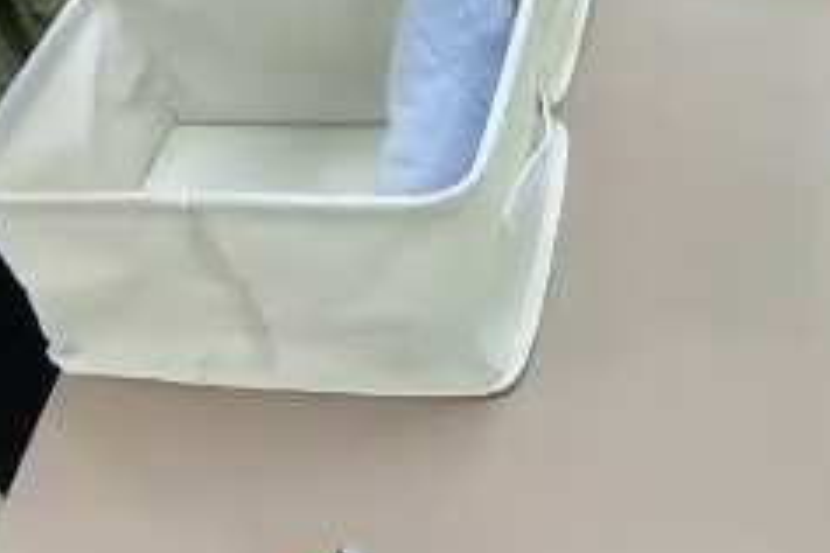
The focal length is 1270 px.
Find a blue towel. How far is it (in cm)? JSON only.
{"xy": [453, 26], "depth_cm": 64.5}
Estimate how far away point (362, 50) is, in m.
0.769
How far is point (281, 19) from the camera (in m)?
0.760
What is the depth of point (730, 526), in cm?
58.3
